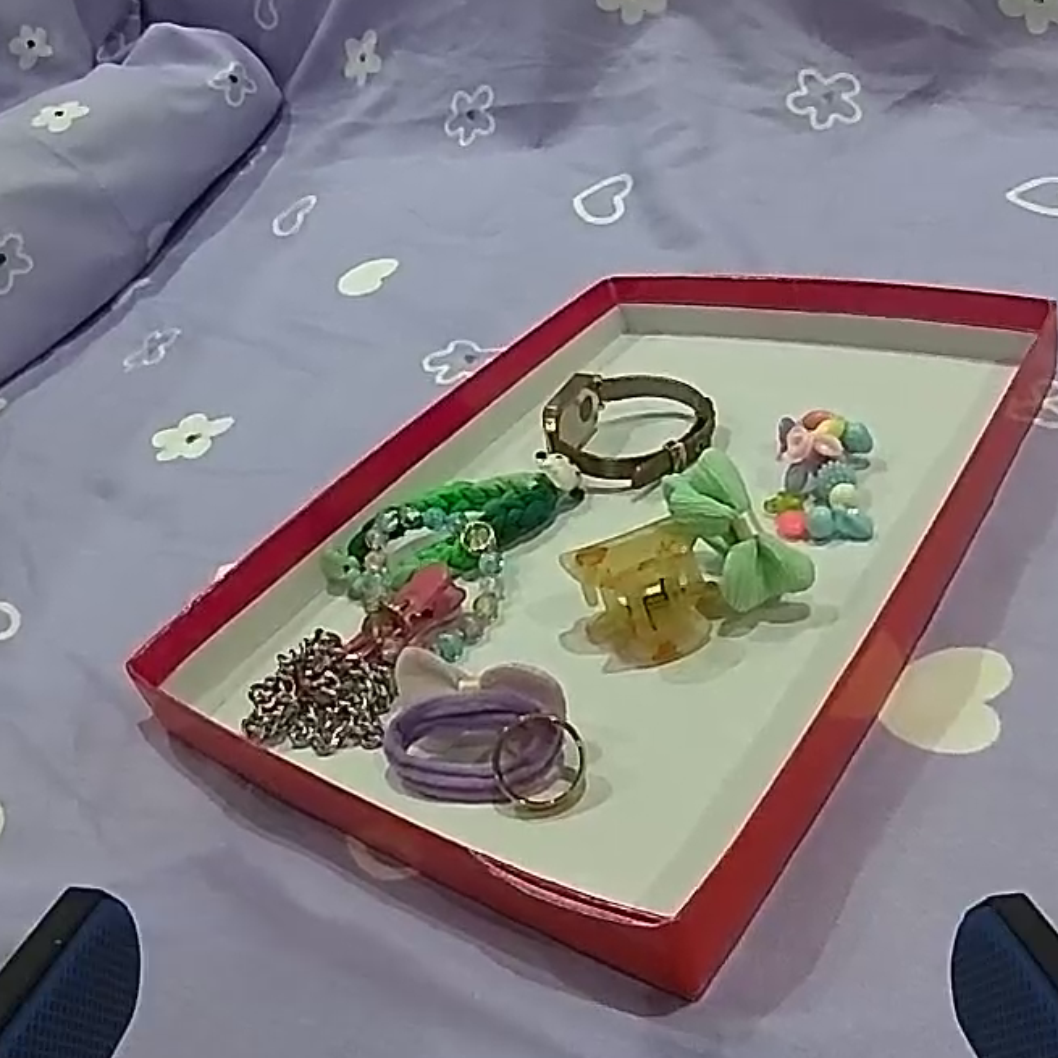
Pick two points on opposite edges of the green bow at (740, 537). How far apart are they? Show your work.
Real size ≈ 4.4 cm
Endpoints: (695, 465), (779, 598)
Apparent size = sqrt((779 - 695)^2 + (598 - 465)^2) = 157 px
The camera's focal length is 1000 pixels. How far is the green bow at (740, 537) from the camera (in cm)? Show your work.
Depth = focal length * real size / apparent size = 1000 * 4.4 / 157 = 28.0 cm
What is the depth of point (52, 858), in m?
0.258
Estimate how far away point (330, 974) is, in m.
0.214
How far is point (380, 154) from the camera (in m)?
0.641
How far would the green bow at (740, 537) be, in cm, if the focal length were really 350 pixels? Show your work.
Depth = focal length * real size / apparent size = 350 * 4.4 / 157 = 9.8 cm
